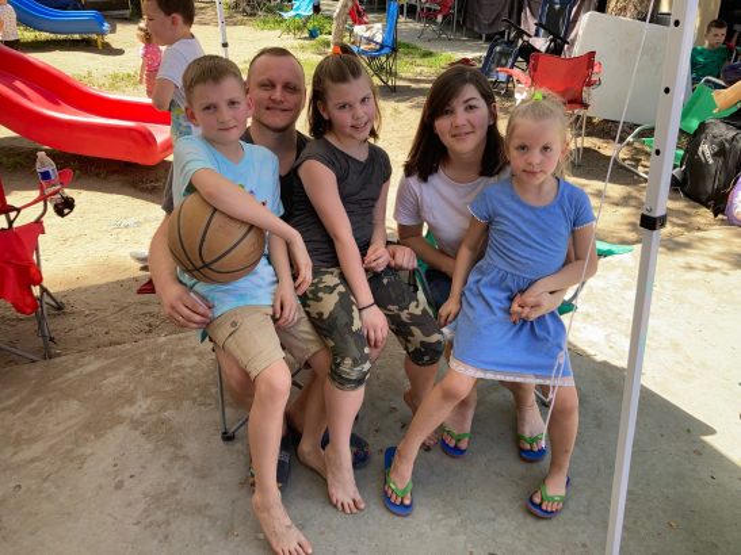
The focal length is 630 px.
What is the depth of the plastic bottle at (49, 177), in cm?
330.7
